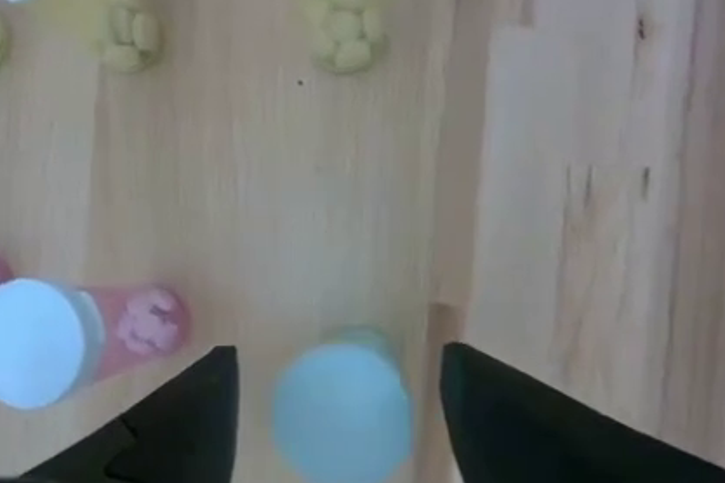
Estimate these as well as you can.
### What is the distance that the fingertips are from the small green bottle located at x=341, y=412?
About 0.017 metres

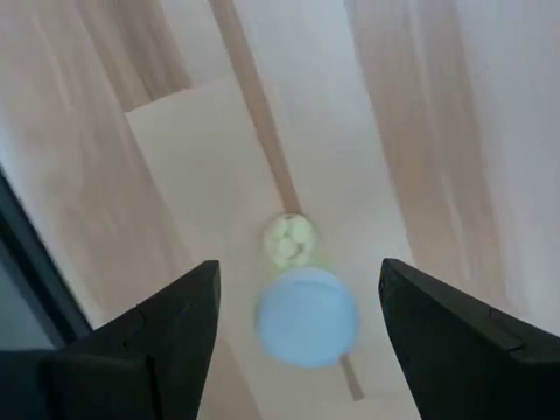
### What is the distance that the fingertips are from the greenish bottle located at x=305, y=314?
About 0.017 metres

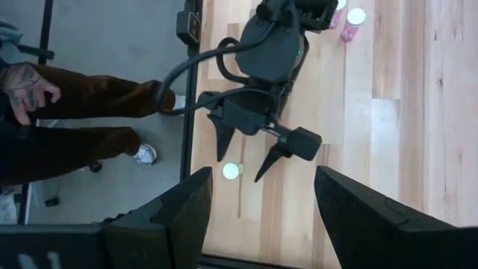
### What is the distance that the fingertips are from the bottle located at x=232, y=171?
About 0.282 metres

